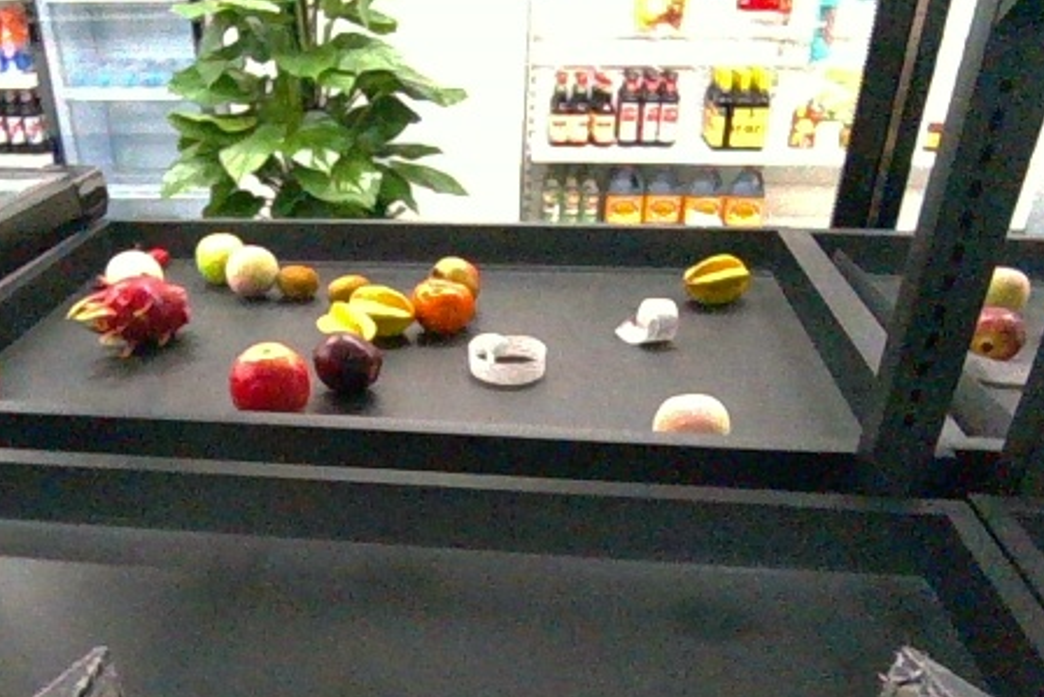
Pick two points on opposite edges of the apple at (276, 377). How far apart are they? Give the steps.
True size: about 9.2 cm
Edge pixels: (229, 377), (308, 377)
Size in pixels = 308 - 229 = 79 px
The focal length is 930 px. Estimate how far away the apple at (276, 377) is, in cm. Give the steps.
Depth = focal length * true size / size in pixels = 930 * 9.2 / 79 = 108.3 cm
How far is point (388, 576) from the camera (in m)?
0.82
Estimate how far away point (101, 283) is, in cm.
138.1
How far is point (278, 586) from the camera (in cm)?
81.9
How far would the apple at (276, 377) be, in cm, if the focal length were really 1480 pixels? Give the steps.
Depth = focal length * true size / size in pixels = 1480 * 9.2 / 79 = 172.4 cm
